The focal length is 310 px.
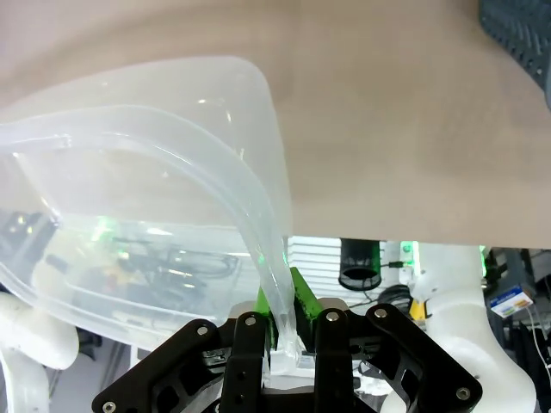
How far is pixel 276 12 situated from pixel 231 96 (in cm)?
8.6

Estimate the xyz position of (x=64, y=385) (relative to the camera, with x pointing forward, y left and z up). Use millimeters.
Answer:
(2161, 2023, -1653)

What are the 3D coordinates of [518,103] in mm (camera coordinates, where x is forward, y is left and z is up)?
(219, -230, 104)

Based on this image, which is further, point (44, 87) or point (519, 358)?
point (519, 358)

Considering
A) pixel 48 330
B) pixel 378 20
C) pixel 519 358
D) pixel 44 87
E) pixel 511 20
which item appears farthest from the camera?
pixel 519 358

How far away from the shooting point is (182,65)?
0.831ft

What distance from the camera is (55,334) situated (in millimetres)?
473

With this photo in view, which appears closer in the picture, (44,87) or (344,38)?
(344,38)

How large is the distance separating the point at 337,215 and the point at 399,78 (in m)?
0.18

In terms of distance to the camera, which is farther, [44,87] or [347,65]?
[44,87]

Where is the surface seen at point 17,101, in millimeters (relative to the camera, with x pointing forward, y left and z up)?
(306, 359, 156)

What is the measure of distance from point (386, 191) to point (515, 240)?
22.4cm

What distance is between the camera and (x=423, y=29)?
20.0 cm

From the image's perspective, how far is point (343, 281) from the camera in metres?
0.56

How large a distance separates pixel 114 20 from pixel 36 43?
0.13 meters

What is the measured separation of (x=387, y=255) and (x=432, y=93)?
1.311ft

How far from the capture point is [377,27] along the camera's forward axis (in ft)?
0.68

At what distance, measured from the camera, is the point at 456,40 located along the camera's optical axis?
7.80 inches

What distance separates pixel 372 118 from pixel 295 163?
94 mm

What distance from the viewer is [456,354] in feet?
1.24

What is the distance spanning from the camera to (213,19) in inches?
8.82

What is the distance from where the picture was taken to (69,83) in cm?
28.4

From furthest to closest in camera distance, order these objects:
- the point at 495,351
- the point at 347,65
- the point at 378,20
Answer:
1. the point at 495,351
2. the point at 347,65
3. the point at 378,20
